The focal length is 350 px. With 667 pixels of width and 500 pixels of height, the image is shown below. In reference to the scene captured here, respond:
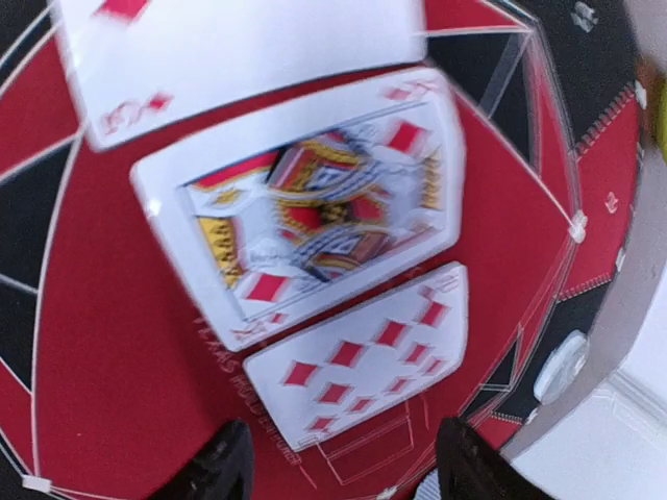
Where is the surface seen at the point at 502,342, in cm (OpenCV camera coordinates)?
(8.6, 5.0, 16.8)

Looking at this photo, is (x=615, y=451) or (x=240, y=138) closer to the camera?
(x=240, y=138)

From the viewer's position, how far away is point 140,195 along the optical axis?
0.239 feet

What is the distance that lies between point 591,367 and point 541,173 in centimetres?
30.0

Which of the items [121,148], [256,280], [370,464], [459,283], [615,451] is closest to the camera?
[121,148]

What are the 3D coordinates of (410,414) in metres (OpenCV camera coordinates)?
(0.035, 0.081, 0.157)

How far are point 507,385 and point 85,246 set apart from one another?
0.23 metres

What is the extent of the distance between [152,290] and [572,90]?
6.83 inches

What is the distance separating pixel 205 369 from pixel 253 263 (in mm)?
39

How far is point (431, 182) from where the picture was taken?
4.14 inches

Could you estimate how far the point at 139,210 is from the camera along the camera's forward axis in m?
0.07

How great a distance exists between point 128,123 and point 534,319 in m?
0.20

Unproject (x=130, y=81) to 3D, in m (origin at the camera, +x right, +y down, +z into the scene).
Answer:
(-0.045, -0.036, 0.062)

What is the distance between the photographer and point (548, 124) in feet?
0.40

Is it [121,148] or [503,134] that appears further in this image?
[503,134]

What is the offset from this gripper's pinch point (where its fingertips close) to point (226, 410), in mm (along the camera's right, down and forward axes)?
(-40, 2, 18)

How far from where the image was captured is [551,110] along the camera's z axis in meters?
0.12

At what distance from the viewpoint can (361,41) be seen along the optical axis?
0.08m

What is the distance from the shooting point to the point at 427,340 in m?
0.13

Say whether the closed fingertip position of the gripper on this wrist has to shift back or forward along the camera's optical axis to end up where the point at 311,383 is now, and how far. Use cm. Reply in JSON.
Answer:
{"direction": "forward", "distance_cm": 2.5}

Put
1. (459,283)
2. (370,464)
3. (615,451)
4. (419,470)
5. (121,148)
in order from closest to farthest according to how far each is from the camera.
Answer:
(121,148) → (459,283) → (370,464) → (419,470) → (615,451)

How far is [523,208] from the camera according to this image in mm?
133

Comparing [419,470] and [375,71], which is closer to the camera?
[375,71]

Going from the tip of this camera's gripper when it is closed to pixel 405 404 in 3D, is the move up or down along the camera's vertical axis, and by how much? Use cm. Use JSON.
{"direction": "down", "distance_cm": 1.8}

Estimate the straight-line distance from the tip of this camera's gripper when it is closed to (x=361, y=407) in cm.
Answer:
4.5

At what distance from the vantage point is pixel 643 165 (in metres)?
0.18
